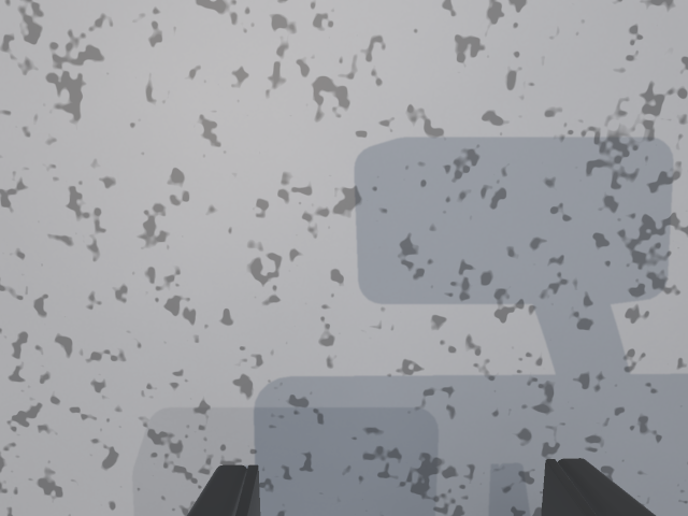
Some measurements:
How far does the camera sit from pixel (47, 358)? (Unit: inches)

4.8 inches or so.

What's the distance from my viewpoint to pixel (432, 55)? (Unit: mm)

About 111 millimetres.

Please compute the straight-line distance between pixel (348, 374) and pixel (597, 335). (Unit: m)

I get 0.058 metres.

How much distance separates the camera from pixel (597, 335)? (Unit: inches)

4.8 inches or so.

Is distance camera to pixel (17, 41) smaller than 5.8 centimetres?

No.

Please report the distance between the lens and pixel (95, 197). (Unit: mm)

116 millimetres, roughly.

